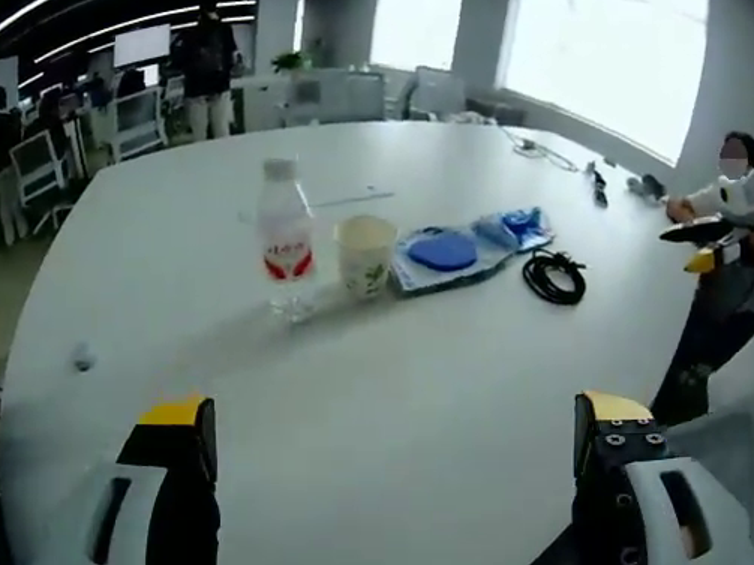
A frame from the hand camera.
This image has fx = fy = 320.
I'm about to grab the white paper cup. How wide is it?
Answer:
5.5 cm
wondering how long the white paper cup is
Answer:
9.3 cm, roughly.
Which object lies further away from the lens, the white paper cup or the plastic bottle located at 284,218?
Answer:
The white paper cup is the farther one.
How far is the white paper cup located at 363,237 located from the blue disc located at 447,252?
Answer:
Best guess: 13.9 cm.
